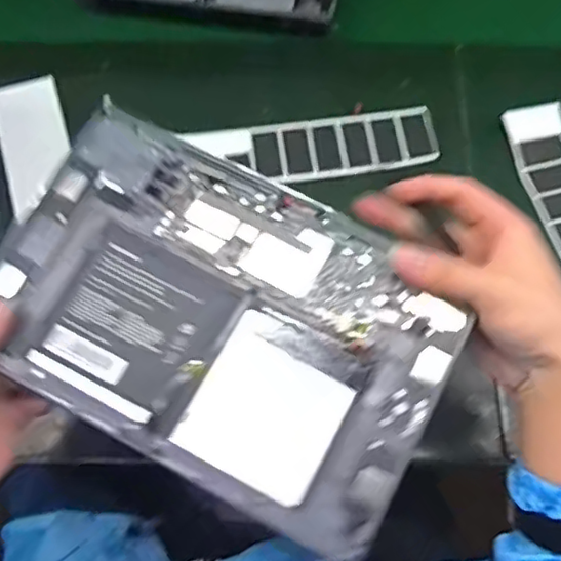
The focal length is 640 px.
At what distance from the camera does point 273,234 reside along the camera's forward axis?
376 mm

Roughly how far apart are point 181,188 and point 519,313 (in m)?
0.203

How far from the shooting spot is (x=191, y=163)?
0.389m

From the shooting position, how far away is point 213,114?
0.592m

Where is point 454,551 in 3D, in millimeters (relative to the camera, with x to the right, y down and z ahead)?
(164, 255, 581)

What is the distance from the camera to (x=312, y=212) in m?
0.374

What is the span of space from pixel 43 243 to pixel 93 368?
8.3cm

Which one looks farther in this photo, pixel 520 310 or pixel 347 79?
pixel 347 79

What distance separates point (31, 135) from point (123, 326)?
0.325 meters

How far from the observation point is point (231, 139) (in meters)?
0.581

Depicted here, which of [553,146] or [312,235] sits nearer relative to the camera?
[312,235]

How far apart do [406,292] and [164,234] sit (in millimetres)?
144

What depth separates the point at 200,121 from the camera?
0.588 meters

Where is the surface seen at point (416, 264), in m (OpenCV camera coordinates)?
(0.074, -0.009, 0.347)

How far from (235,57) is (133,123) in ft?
0.825

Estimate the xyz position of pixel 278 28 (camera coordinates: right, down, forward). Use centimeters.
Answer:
(-0.2, -24.1, 62.8)

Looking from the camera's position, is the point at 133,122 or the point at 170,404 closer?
the point at 170,404

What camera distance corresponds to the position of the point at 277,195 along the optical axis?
14.98 inches

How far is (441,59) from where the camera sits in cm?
60.1

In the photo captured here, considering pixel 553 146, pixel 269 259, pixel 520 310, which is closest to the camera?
pixel 520 310

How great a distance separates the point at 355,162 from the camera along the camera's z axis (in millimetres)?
575

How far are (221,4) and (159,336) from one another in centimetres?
40.0

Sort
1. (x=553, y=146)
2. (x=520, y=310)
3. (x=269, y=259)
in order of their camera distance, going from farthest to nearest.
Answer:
(x=553, y=146)
(x=269, y=259)
(x=520, y=310)
